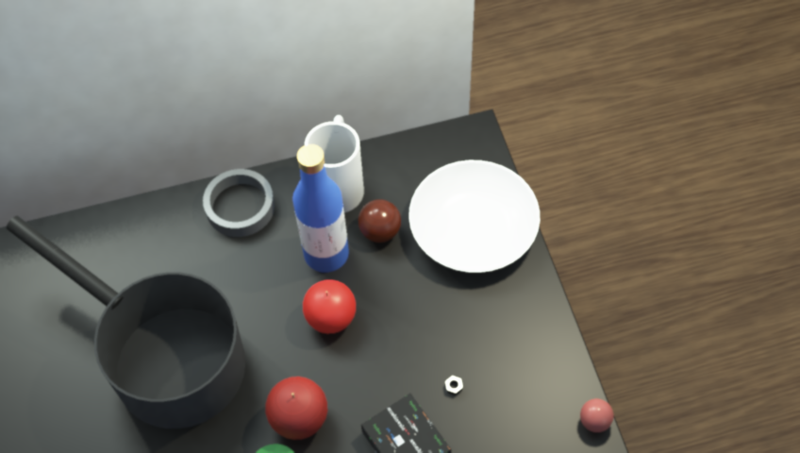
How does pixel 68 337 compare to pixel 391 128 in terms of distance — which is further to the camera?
pixel 391 128

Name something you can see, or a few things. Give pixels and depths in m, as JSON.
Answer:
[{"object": "pot", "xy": [158, 340], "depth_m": 1.464}, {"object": "ball", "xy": [596, 415], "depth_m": 1.363}]

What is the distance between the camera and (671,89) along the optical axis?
241.3 cm

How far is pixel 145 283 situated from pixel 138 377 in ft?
0.404

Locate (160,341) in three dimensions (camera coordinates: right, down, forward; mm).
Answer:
(-305, 146, 1464)

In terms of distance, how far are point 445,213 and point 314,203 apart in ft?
0.779

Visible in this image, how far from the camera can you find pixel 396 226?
4.929ft

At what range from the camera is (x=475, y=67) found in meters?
2.454

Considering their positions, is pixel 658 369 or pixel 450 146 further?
pixel 658 369

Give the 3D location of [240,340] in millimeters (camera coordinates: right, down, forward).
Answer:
(-196, 139, 1403)

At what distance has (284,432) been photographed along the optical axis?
135.6cm

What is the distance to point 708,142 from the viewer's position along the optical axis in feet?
7.681

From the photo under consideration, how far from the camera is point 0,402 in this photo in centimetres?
143.1

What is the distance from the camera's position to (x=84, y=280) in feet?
4.593

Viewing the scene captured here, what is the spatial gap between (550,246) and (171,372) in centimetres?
98.7

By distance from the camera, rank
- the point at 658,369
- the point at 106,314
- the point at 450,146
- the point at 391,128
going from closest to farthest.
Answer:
the point at 106,314 < the point at 450,146 < the point at 391,128 < the point at 658,369

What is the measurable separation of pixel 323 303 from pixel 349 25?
1.381 ft

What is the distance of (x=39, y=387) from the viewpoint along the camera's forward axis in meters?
1.440
